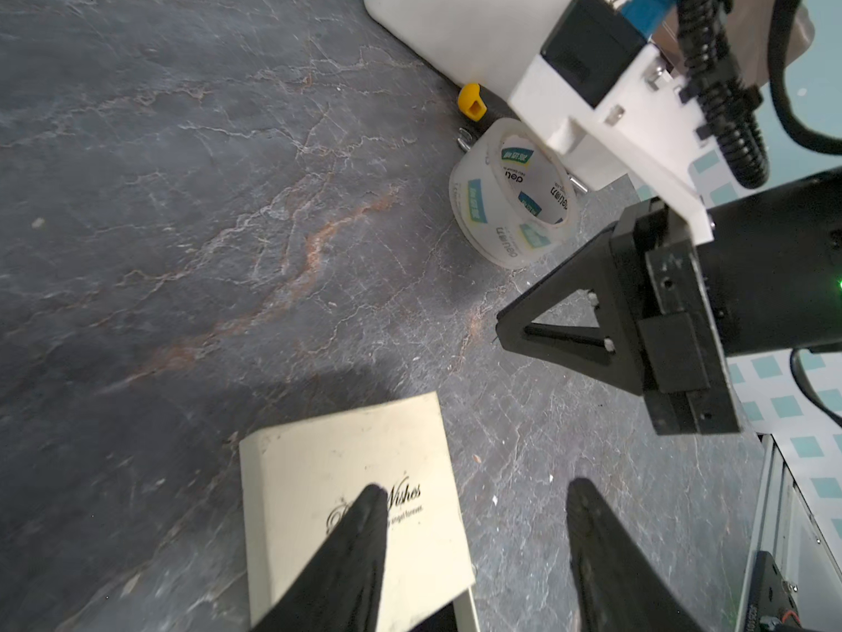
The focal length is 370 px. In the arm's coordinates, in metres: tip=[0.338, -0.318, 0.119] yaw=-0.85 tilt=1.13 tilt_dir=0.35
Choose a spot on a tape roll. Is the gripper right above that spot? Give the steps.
Tape roll: pixel (517, 210)
Where the gripper would land: (331, 516)
Gap right in the image ≈ 0.080 m
Gap up in the image ≈ 0.177 m
Image right, in the arm's axes = (cos(yaw), sin(yaw)) = (cos(-0.85), sin(-0.85)) = (0.660, -0.751)
Image up, in the arm's axes = (-sin(yaw), cos(yaw)) = (0.751, 0.660)
Move = gap right × image right + gap up × image up = 0.080 × (0.660, -0.751) + 0.177 × (0.751, 0.660) = (0.186, 0.057) m
Target = tip + move = (0.338, -0.318) + (0.186, 0.057) = (0.524, -0.261) m
Distance to move = √(0.186² + 0.057²) = 0.195 m
Lined up (within 0.02 m)? 0.195 ≥ 0.02, so no
